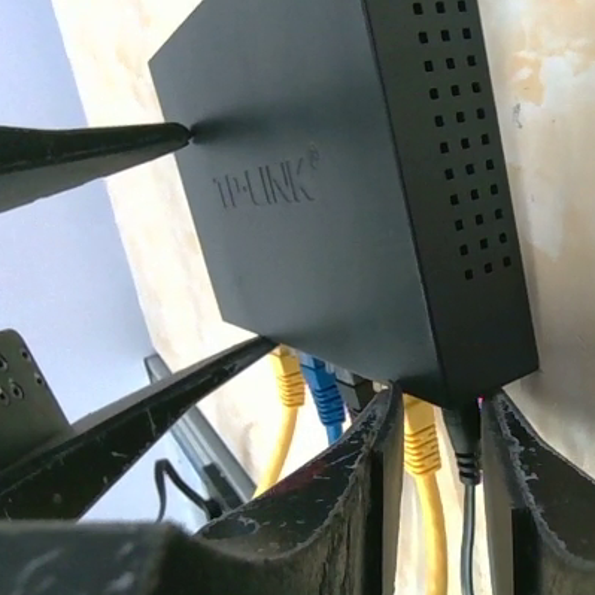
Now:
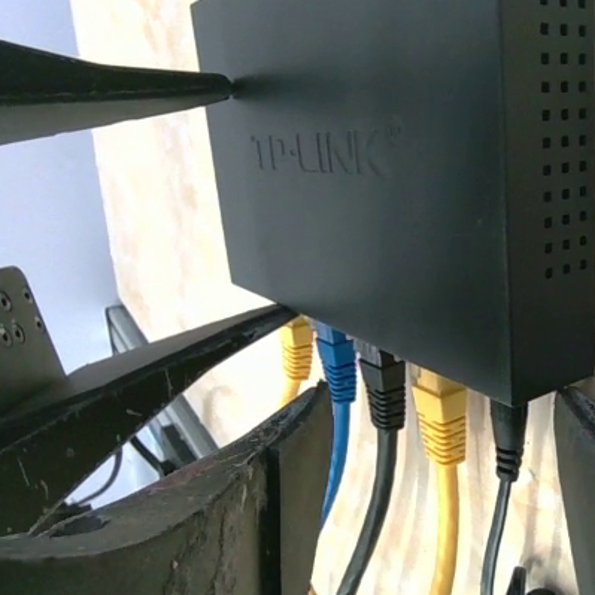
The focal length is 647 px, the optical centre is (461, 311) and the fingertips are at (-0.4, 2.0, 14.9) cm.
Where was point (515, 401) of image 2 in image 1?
[452, 404]
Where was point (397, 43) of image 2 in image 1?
[302, 73]
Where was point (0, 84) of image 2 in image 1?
out of view
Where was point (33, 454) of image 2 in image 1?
[19, 503]
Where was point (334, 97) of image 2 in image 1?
[267, 131]
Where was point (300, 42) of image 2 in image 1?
[231, 83]
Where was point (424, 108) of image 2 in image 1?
[332, 130]
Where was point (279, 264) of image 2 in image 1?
[253, 297]
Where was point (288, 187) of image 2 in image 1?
[247, 222]
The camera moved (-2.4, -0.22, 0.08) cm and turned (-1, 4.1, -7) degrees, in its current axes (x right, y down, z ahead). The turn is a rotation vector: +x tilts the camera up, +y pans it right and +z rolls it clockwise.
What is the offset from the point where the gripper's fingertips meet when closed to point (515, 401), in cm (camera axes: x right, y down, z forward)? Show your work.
In image 1: (452, 404)
Lens distortion: small
Corrected for the turn = (452, 404) rotated by (1, -4.1, 7) degrees = (395, 388)
Disparity in x = 395 − 515 = -120 px
Pixels from centre = 395 − 461 = -66 px
Depth = (focal length × move right − pixels from centre × move ahead) ÷ disparity = (647 × (-2.4) − (-66) × 0.08) ÷ (-120) = (-1552.8 − (-5.28)) ÷ (-120) = -1547.52 ÷ (-120) = 12.9 cm
Right of the camera = (x − centre x) × depth ÷ focal length = (515 − 461) × 12.9 ÷ 647 = 1.1 cm
Down from the camera = (y − centre y) × depth ÷ focal length = (401 − 311) × 12.9 ÷ 647 = 1.8 cm
Offset = (right, down, depth) − fingertips = (1.1, 1.8, 12.9) − (-0.4, 2.0, 14.9) = (1.5, -0.2, -2.0) cm
If I closed now, would that point be between the fingertips? maybe
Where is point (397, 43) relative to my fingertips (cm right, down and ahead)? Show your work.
In image 1: (302, 73)
Lens distortion: small
Corrected for the turn = (302, 73) rotated by (1, -4.1, 7) degrees = (283, 34)
Disparity in x = 283 − 397 = -114 px
Pixels from centre = 283 − 461 = -178 px
Depth = (focal length × move right − pixels from centre × move ahead) ÷ disparity = (647 × (-2.4) − (-178) × 0.08) ÷ (-114) = (-1552.8 − (-14.24)) ÷ (-114) = -1538.56 ÷ (-114) = 13.5 cm
Right of the camera = (x − centre x) × depth ÷ focal length = (397 − 461) × 13.5 ÷ 647 = -1.3 cm
Down from the camera = (y − centre y) × depth ÷ focal length = (43 − 311) × 13.5 ÷ 647 = -5.6 cm
Offset = (right, down, depth) − fingertips = (-1.3, -5.6, 13.5) − (-0.4, 2.0, 14.9) = (-0.9, -7.6, -1.4) cm
If I closed now, would that point be between the fingertips? no
